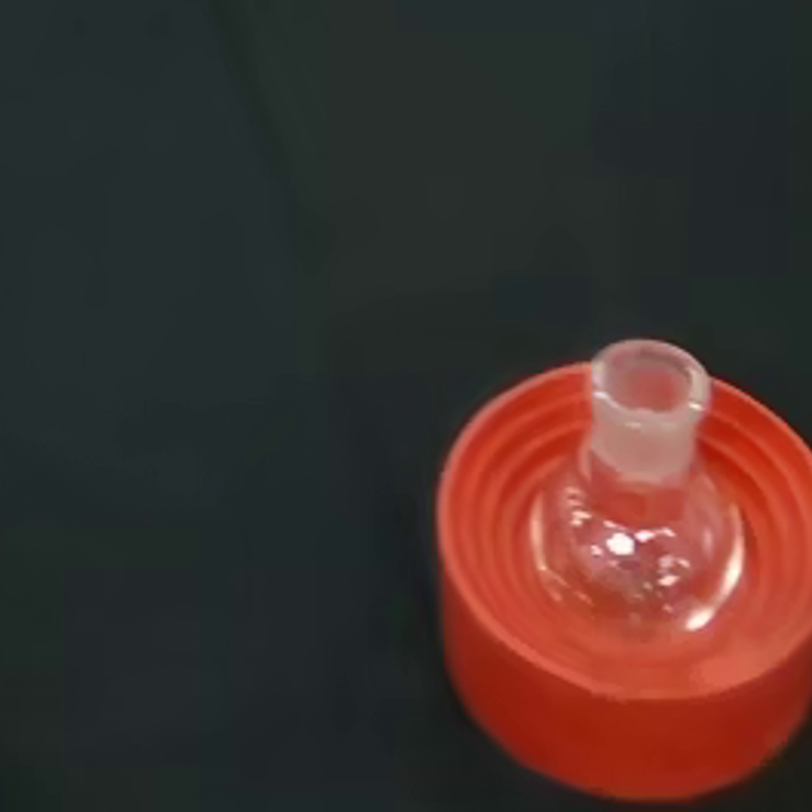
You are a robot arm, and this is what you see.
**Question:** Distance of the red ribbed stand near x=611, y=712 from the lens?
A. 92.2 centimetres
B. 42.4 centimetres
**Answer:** B

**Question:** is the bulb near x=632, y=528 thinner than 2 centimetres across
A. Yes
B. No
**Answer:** B

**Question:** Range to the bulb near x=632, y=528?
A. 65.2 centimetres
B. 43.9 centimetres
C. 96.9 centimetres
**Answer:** B

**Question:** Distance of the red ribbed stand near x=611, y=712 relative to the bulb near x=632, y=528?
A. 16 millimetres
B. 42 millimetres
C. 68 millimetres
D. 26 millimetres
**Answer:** B

